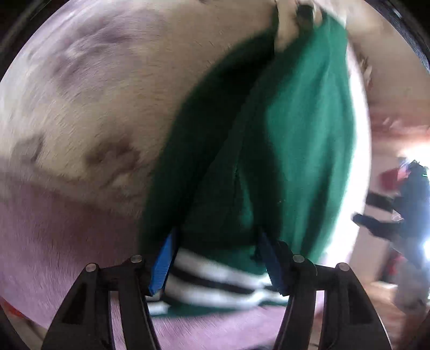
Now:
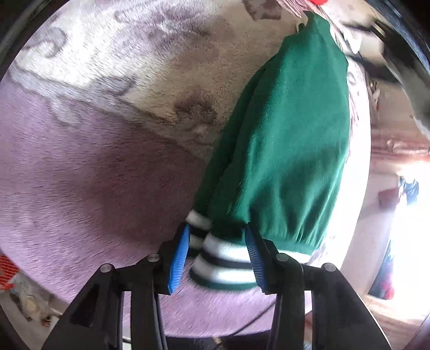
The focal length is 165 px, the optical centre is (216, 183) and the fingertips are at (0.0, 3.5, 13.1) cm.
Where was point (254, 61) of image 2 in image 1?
[196, 56]
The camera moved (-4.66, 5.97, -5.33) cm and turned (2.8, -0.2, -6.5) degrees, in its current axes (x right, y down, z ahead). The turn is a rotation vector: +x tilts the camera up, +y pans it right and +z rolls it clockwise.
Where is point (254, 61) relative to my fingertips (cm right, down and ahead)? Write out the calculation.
Same point in image 1: (196, 56)
Lens distortion: too large to triangulate
Depth: about 16.1 cm
Right of the camera: about 4.8 cm
Down from the camera: about -15.2 cm
Offset = (right, down, depth) - fingertips = (4.8, -15.2, 16.1) - (0.0, 3.5, 13.1) = (4.8, -18.7, 3.0) cm
Would closing now pinch that exact spot? no
